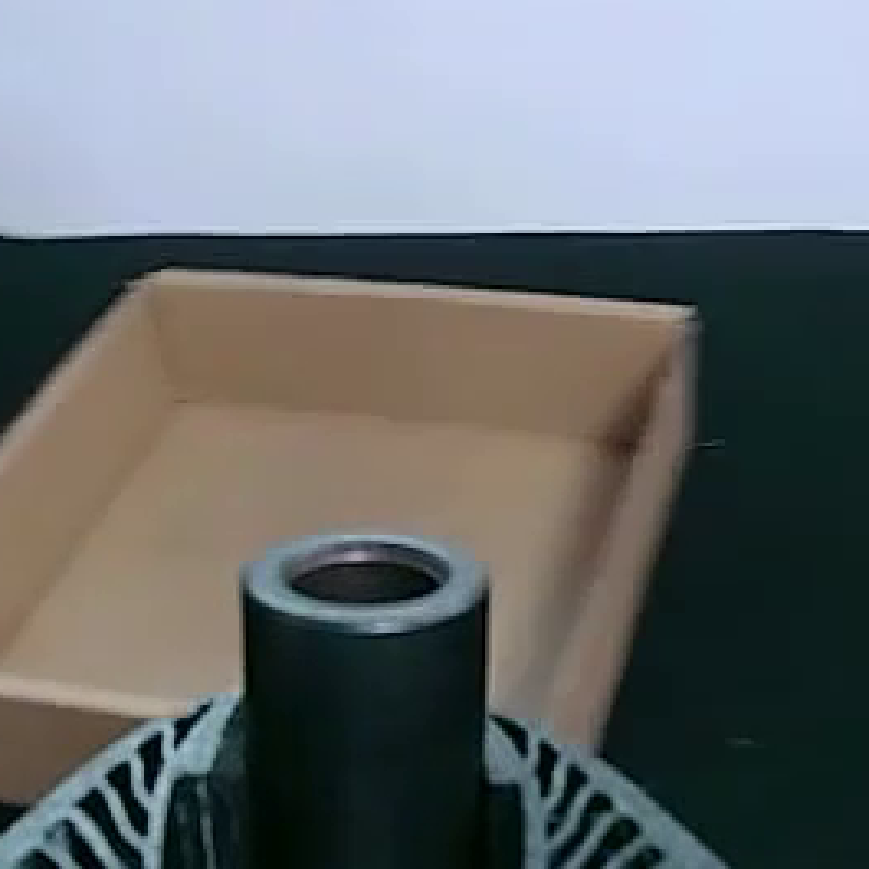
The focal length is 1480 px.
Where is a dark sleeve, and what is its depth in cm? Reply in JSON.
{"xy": [362, 673], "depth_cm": 11.1}
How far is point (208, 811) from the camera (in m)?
0.12
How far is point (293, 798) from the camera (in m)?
0.12
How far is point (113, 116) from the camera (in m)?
0.50
